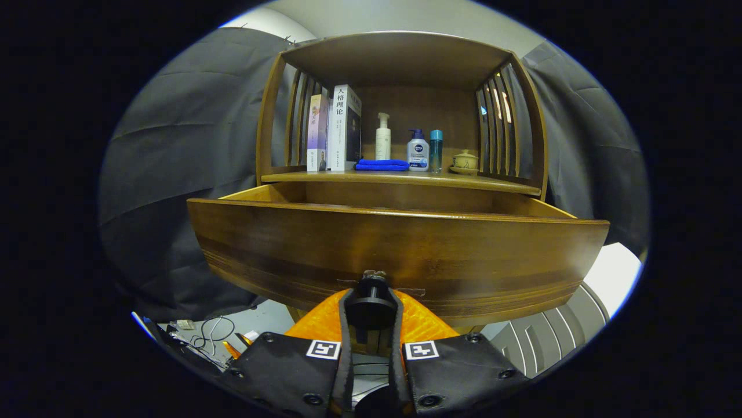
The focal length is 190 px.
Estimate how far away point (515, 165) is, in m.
0.325
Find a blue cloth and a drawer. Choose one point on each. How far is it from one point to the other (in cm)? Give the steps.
Blue cloth: pixel (367, 164), depth ≈ 46.0 cm
Drawer: pixel (490, 254), depth ≈ 13.6 cm
Offset across the image ≈ 22.0 cm
Depth offset = 46.0 - 13.6 = 32.4 cm
Total distance = √(offset across the image² + depth offset²) = √(22.0² + 32.4²) = 39.2 cm
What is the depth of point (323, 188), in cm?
44.8
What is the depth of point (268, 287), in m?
0.179
